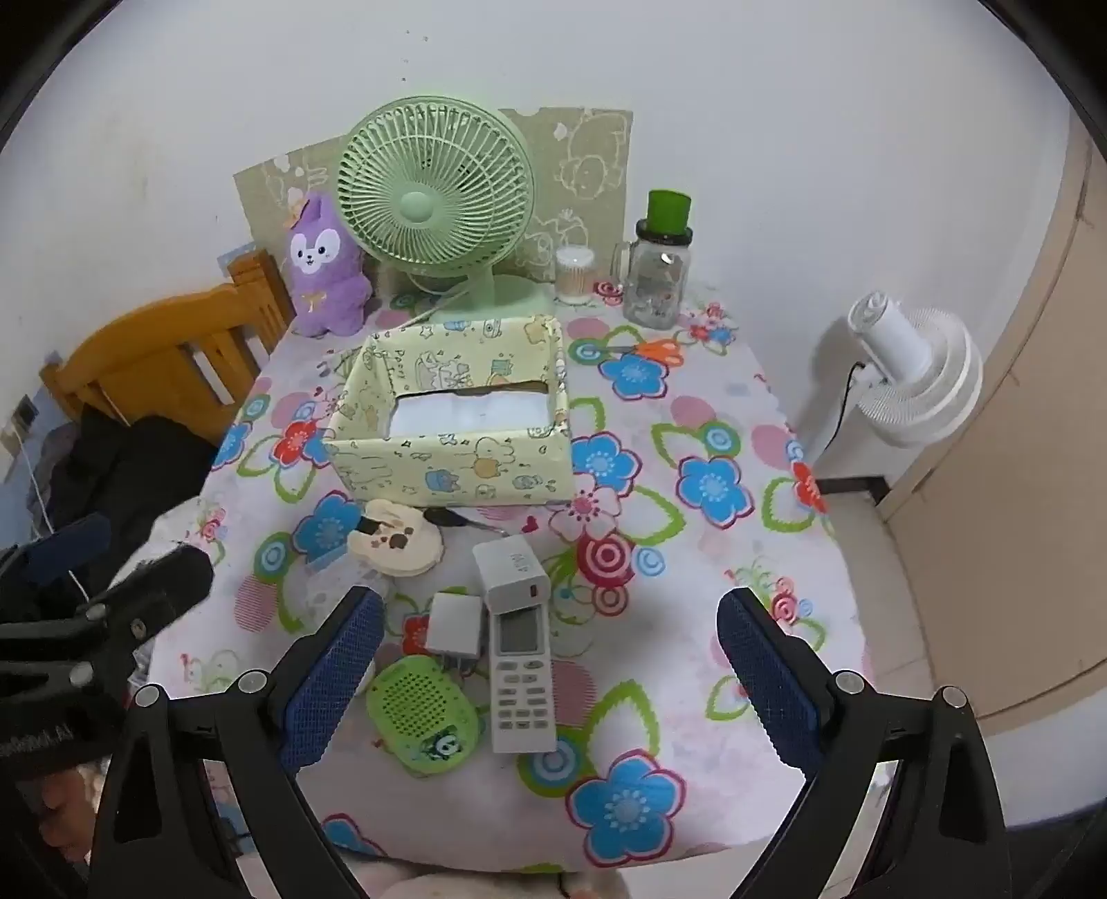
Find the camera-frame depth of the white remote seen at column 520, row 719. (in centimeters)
About 25.6 cm from the camera.

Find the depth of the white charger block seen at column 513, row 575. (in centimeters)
About 29.4 cm from the camera.

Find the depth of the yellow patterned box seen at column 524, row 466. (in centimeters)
About 32.3 cm from the camera.

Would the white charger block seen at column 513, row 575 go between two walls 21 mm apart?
no

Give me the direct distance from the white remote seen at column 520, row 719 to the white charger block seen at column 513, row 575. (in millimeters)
They're about 103 mm apart.

